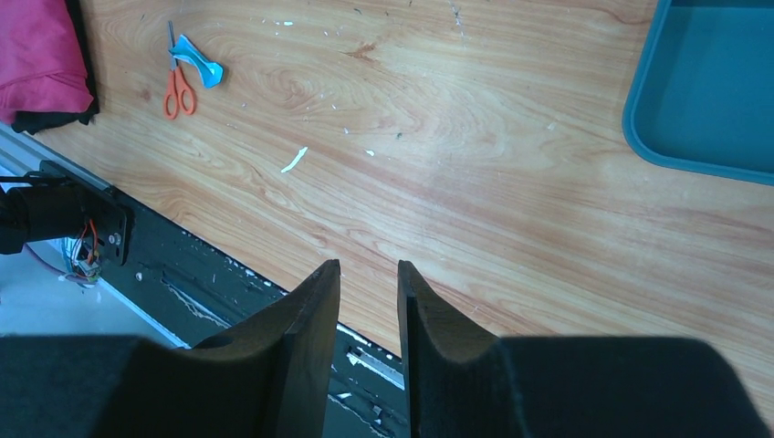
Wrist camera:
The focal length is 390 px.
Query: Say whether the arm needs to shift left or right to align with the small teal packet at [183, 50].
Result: left
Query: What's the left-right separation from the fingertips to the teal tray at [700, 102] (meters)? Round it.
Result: 0.16 m right
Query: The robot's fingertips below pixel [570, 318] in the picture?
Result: no
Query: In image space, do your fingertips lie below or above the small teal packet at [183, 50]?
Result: below
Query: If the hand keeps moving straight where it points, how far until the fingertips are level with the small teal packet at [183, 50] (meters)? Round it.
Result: roughly 0.27 m
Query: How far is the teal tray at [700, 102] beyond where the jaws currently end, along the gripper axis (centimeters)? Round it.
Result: roughly 9 cm
